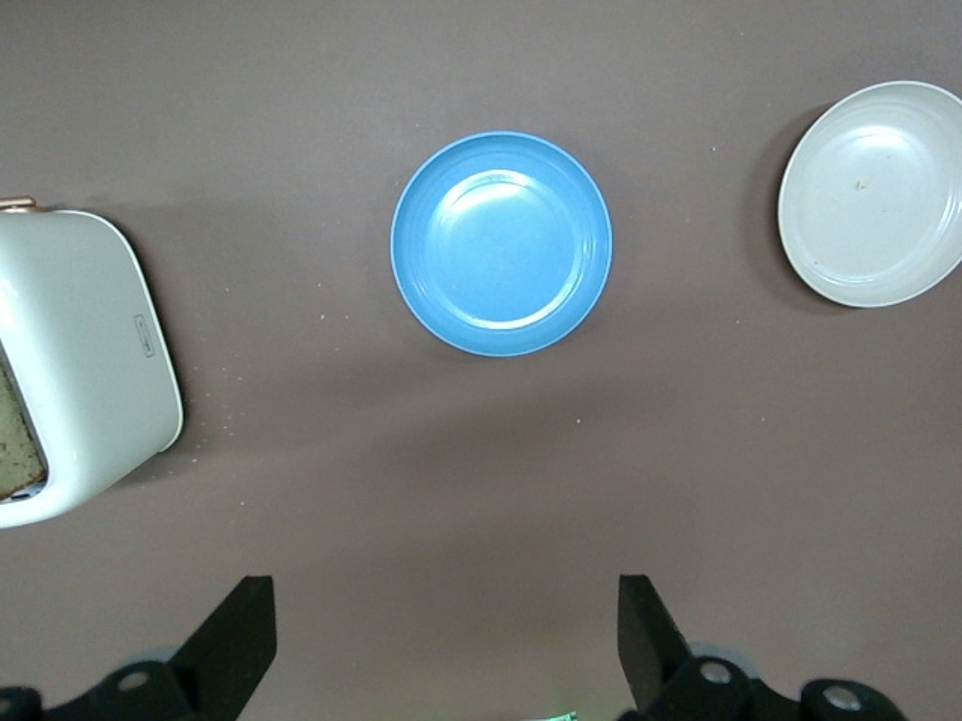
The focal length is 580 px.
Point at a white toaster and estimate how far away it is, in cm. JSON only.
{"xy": [77, 361], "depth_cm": 42.1}
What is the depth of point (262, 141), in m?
0.51
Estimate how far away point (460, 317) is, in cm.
54.9
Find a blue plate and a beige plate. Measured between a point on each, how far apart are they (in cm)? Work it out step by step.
Blue plate: pixel (504, 245), depth ~ 53.7 cm
Beige plate: pixel (875, 193), depth ~ 53.9 cm
Difference across the image ~ 35.0 cm
Depth difference = 53.9 - 53.7 = 0.2 cm
Total distance = sqrt(difference across the image**2 + depth difference**2) = sqrt(35.0**2 + 0.2**2) = 35.0 cm
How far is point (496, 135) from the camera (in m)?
0.50
